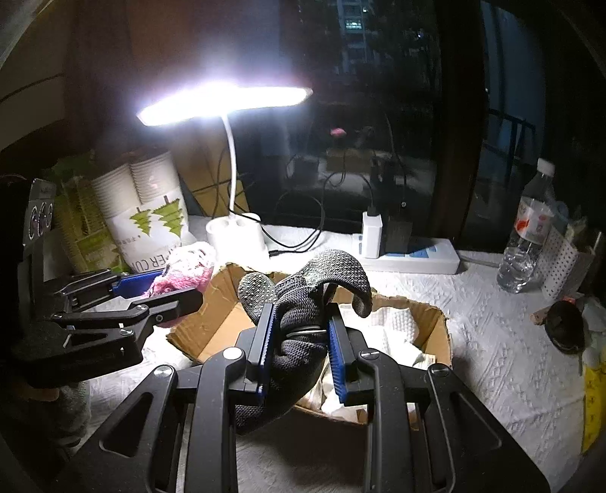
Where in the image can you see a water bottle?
(530, 235)

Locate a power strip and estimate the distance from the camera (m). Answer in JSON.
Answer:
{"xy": [413, 258], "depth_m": 0.344}

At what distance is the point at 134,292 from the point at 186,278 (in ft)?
0.198

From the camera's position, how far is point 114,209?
27.3 cm

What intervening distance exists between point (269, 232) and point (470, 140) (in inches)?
17.42

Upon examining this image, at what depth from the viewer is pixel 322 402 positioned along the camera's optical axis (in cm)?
18.4

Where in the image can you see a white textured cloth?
(504, 364)

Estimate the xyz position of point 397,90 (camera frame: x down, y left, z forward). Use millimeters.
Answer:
(-284, -177, 326)

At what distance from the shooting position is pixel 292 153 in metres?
0.400

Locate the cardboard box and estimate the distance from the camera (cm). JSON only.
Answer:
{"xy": [432, 319], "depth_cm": 21.3}

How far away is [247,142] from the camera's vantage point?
40.5 cm

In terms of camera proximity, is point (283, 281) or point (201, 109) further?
point (201, 109)

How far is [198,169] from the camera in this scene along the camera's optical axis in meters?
0.439

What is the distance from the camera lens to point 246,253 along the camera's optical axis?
38.3cm

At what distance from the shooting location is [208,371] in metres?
0.067

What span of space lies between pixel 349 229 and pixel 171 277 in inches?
13.58

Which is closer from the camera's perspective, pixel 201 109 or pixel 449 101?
pixel 201 109

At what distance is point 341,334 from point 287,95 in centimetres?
20.5

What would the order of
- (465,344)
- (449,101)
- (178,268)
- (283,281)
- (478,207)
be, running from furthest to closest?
(478,207)
(449,101)
(465,344)
(178,268)
(283,281)

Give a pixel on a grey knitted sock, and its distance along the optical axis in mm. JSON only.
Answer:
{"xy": [303, 300], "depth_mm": 116}

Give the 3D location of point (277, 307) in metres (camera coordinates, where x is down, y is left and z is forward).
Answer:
(0.031, 0.012, 0.118)

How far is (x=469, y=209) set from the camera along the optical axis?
0.383 meters
